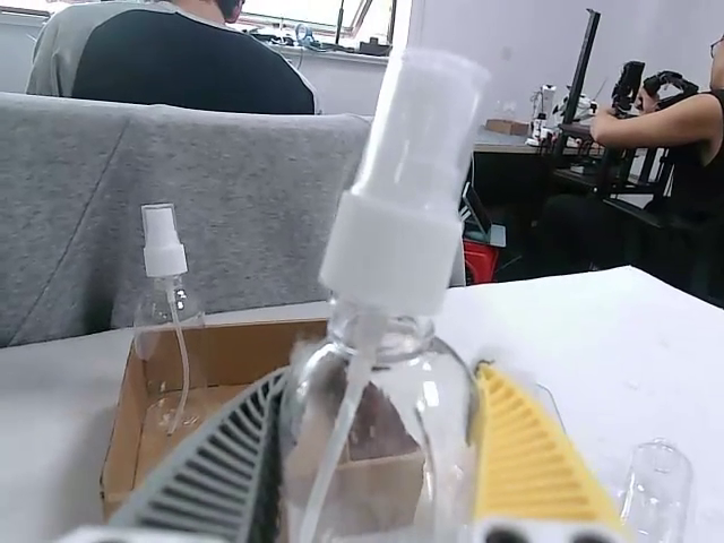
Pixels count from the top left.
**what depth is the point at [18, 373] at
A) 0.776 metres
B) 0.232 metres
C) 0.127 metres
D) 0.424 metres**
D)

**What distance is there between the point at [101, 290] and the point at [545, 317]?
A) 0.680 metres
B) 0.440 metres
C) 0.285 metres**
B)

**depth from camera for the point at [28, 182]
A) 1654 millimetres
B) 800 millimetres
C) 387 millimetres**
C)

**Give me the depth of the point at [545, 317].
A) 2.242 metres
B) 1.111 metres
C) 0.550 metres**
C)

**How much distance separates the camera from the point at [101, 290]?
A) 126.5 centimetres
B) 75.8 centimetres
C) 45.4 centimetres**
C)

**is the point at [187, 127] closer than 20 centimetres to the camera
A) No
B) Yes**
A)

